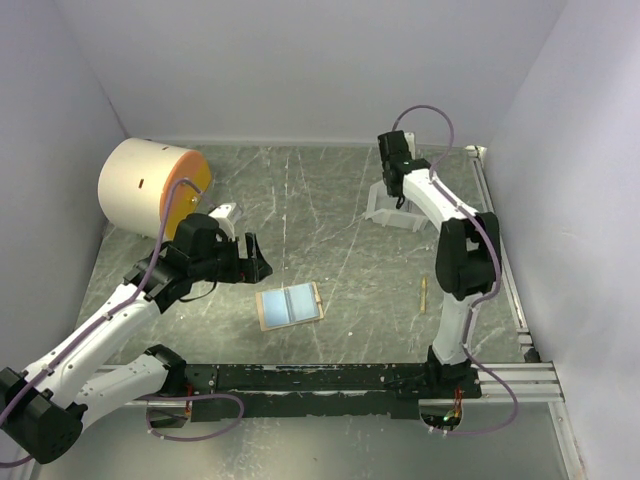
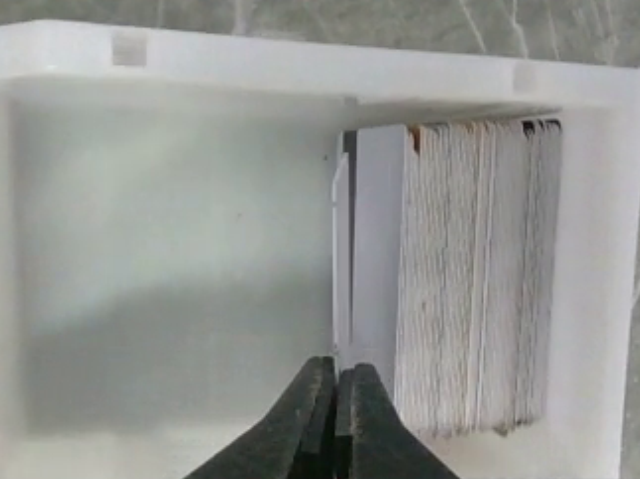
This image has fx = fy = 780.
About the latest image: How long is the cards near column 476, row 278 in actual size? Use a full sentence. From one end to the other, the cards near column 476, row 278 is roughly 85 millimetres.
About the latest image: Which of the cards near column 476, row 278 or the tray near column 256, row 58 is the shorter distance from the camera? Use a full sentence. Depth-wise, of the cards near column 476, row 278 and the tray near column 256, row 58, the nearer is the tray.
